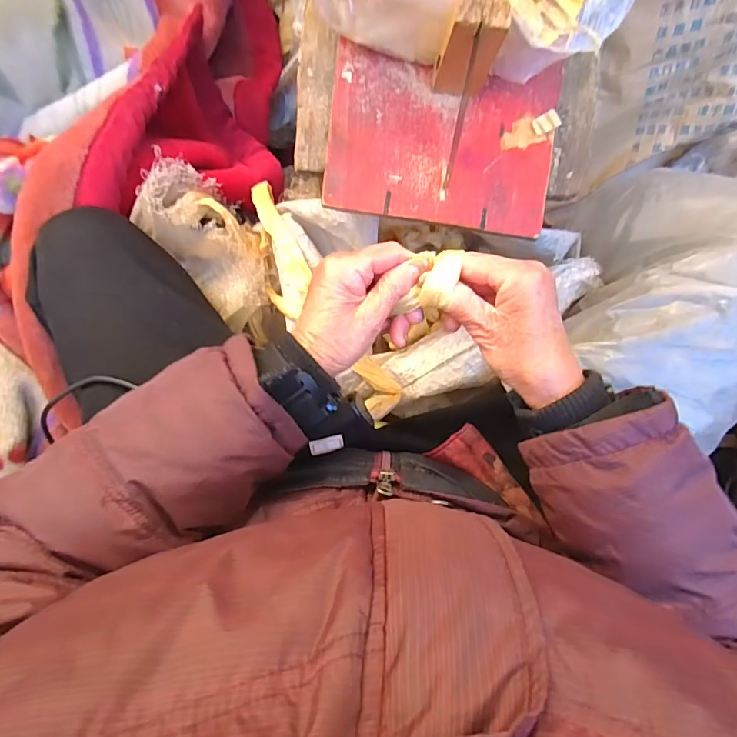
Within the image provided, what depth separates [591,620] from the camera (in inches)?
5.97

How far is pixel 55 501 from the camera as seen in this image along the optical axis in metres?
0.245

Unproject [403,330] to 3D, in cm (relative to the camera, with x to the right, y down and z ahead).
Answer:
(2.5, -2.7, 32.0)

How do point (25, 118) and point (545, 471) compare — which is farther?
point (25, 118)

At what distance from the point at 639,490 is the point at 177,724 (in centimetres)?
23.1

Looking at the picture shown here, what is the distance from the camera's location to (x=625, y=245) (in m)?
0.457

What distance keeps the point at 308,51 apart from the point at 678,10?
0.438 meters

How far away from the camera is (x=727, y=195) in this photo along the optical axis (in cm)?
42.7

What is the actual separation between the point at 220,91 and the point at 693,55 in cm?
56.6

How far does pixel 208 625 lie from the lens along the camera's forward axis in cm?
14.1

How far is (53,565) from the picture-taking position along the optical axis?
0.790 ft

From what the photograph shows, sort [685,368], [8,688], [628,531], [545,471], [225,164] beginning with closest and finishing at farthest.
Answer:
[8,688] < [628,531] < [545,471] < [685,368] < [225,164]

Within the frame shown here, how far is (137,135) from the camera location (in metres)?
0.467

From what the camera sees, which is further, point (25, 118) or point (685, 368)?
point (25, 118)

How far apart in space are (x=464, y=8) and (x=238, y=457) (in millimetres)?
289

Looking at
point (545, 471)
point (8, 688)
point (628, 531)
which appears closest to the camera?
point (8, 688)

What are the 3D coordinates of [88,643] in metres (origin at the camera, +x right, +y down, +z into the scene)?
(-0.081, 0.080, 0.132)

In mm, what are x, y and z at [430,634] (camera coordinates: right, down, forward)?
(20, 84, 141)

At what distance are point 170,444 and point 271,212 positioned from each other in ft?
0.947

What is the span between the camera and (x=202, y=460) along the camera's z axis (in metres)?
0.251

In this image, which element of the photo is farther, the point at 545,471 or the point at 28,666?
the point at 545,471

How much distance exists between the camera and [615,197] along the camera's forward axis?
49.3 cm

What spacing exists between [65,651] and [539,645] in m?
0.141
